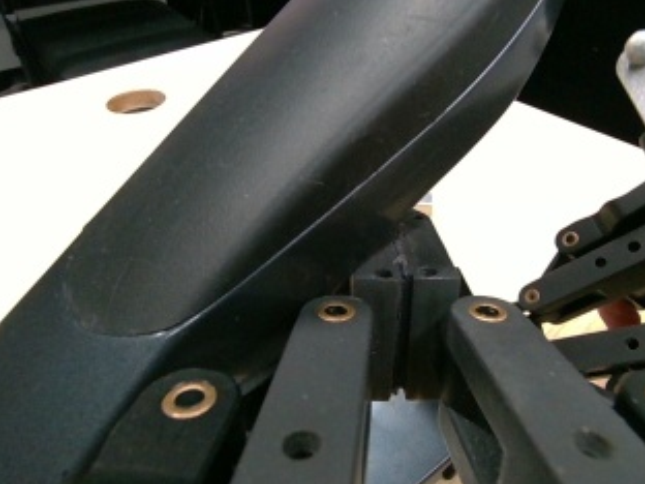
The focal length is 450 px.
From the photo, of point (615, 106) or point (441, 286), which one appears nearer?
point (441, 286)

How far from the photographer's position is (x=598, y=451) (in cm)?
4.7

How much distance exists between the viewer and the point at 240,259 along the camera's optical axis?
7.6cm

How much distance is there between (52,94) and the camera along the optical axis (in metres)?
0.414

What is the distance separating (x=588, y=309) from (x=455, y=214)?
0.151 meters

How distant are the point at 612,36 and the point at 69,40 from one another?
1.154 metres

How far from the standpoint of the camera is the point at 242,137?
0.266ft

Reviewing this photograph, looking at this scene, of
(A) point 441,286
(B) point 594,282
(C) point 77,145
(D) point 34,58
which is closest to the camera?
(A) point 441,286

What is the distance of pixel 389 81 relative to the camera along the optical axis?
74mm

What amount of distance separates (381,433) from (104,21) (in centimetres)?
131.8

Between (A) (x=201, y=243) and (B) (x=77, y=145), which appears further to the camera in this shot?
(B) (x=77, y=145)

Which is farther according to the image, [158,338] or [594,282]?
[594,282]

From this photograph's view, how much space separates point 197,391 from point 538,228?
255 millimetres

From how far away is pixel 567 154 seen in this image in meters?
0.328

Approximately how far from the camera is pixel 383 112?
2.93 inches

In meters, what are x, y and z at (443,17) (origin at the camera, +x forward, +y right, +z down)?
(0.074, 0.021, -0.038)

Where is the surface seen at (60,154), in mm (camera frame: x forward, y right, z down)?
(338, -188, -64)

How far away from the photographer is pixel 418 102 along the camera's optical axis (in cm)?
7.5

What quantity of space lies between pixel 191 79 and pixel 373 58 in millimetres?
401

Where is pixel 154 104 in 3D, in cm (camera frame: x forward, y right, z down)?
(39.7, -14.4, -11.8)

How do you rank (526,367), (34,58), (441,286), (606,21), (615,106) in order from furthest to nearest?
(34,58)
(615,106)
(606,21)
(441,286)
(526,367)

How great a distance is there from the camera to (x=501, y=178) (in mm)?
305

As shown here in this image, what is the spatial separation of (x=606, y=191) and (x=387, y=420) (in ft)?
0.751
